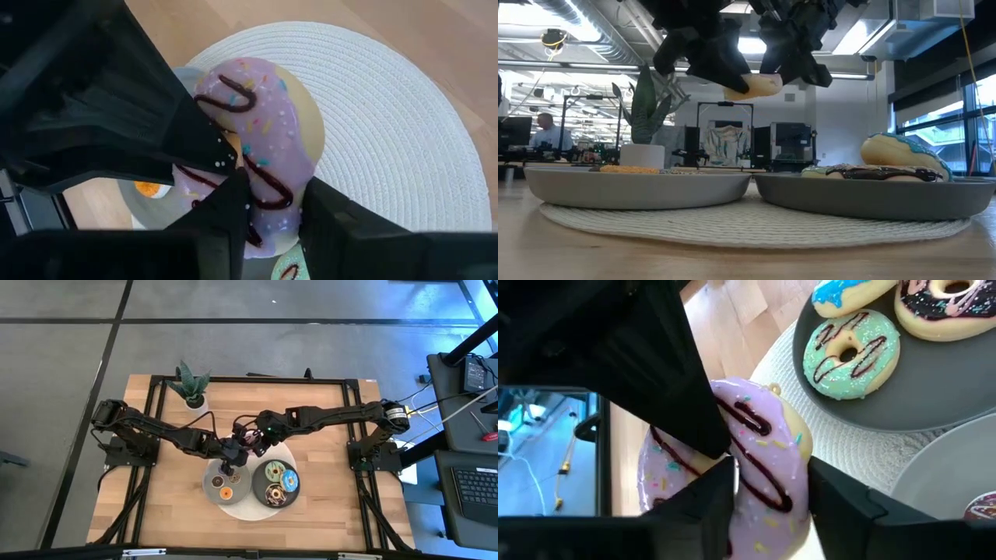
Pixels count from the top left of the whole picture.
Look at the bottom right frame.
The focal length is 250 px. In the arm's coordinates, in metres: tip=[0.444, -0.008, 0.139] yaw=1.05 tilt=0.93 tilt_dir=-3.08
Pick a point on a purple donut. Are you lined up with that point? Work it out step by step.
Purple donut: pixel (755, 466)
Where the gripper would land if it went straight down: (772, 466)
Error right in the picture ~ 0.001 m
Error up in the picture ~ -0.003 m
Picture right, in the arm's axes = (cos(yaw), sin(yaw)) = (cos(1.05), sin(1.05)) = (0.498, 0.867)
Picture up, in the arm's axes = (-sin(yaw), cos(yaw)) = (-0.867, 0.498)
Move = error right * picture right + error up * picture up = 0.001 * (0.498, 0.867) + (-0.003) * (-0.867, 0.498) = (0.003, -0.001) m
New position = tip + move = (0.444, -0.008) + (0.003, -0.001) = (0.447, -0.009) m
Distance to move = sqrt(0.003**2 + (-0.001)**2) = 0.003 m
Lined up (within 0.02 m)? 0.003 < 0.02, so yes
